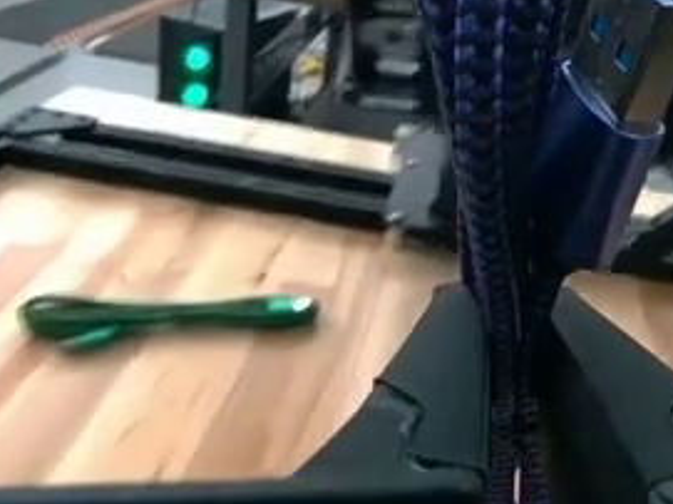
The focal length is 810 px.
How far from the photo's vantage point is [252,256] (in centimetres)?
57.9

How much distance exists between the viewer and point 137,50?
350.4 centimetres

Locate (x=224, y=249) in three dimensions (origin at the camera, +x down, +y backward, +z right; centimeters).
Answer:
(-0.3, -58.6, -7.6)

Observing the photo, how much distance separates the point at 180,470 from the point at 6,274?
0.20 m

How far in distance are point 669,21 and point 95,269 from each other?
20.05 inches

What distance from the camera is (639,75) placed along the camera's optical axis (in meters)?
0.08

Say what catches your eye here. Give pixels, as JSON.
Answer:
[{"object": "dark blue cable", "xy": [515, 36]}]

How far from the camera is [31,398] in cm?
44.2

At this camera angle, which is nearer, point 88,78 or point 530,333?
point 530,333

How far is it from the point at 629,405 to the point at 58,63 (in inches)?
137.18

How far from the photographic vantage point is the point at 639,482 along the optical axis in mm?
59

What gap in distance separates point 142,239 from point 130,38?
3267mm

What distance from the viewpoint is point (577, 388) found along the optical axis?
2.99 inches

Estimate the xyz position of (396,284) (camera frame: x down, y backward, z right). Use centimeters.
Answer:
(2.2, -56.5, 4.3)

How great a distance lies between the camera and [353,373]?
0.48 m

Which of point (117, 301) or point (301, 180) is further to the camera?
point (301, 180)

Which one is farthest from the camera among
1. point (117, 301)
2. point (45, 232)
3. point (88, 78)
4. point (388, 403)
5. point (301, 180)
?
point (88, 78)

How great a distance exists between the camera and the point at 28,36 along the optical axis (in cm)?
350.8
